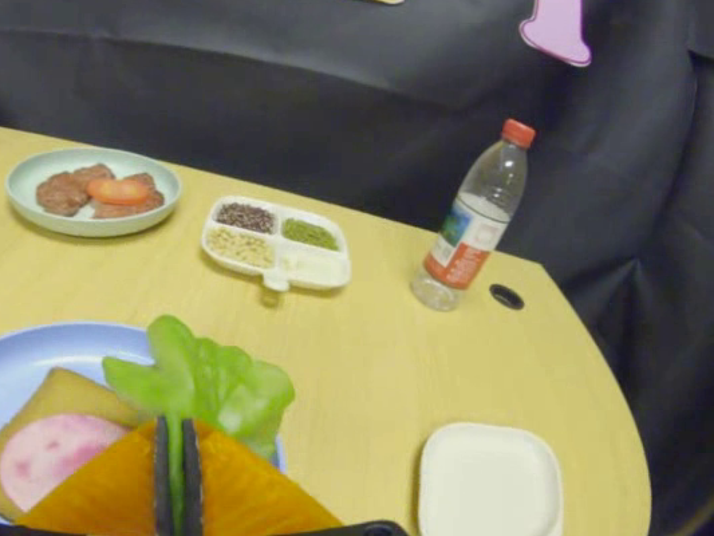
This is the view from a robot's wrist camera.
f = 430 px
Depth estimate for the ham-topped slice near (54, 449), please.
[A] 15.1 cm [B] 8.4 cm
A
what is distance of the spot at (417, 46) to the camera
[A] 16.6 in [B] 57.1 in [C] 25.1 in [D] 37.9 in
C
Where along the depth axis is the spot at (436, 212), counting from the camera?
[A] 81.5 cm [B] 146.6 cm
A
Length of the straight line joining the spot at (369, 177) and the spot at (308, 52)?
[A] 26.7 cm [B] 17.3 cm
A
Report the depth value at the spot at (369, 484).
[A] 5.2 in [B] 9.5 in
B
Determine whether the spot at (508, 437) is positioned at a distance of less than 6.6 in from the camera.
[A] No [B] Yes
A
